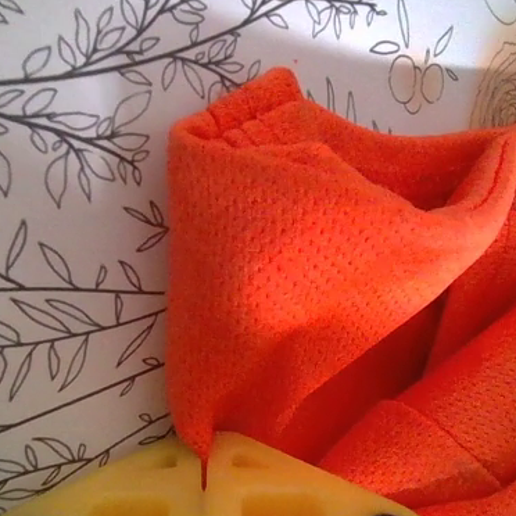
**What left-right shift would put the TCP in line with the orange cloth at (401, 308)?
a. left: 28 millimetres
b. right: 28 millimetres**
b

